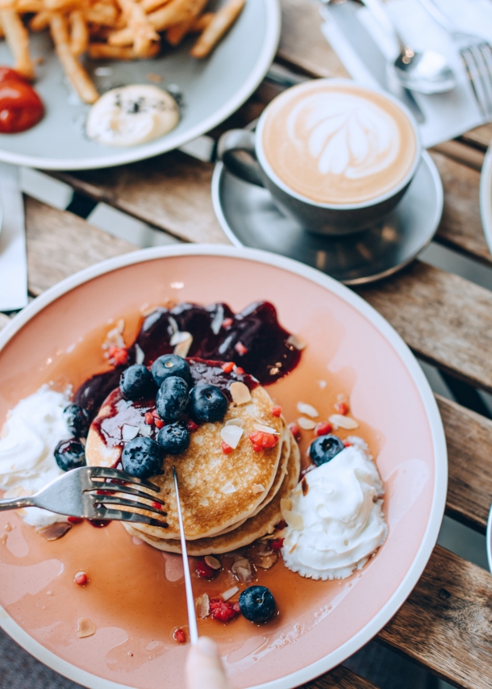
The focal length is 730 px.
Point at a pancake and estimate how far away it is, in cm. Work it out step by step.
Pixel: (208, 471)
Opposite edges: (90, 465), (279, 457)
Size in pixels = sqrt((279 - 90)**2 + (465 - 457)**2) = 189 px
True size ~ 10.0 cm
Depth = focal length * true size / size in pixels = 730 * 10.0 / 189 = 38.6 cm
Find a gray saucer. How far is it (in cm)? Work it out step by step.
Pixel: (327, 252)
Opposite edges: (218, 221), (433, 234)
Size in pixels = sqrt((433 - 218)**2 + (234 - 221)**2) = 215 px
True size ~ 14.1 cm
Depth = focal length * true size / size in pixels = 730 * 14.1 / 215 = 47.9 cm
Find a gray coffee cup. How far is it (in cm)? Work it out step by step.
Pixel: (296, 203)
Opposite edges: (217, 152), (396, 203)
Size in pixels = sqrt((396 - 217)**2 + (203 - 152)**2) = 186 px
True size ~ 11.2 cm
Depth = focal length * true size / size in pixels = 730 * 11.2 / 186 = 44.0 cm
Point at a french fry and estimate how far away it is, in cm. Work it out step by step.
Pixel: (71, 60)
Opposite edges: (51, 15), (90, 102)
Size in pixels = sqrt((90 - 51)**2 + (102 - 15)**2) = 95 px
True size ~ 6.8 cm
Depth = focal length * true size / size in pixels = 730 * 6.8 / 95 = 52.3 cm
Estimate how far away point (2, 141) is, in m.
0.503
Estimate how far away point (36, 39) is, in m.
0.556
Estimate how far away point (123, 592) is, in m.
0.382
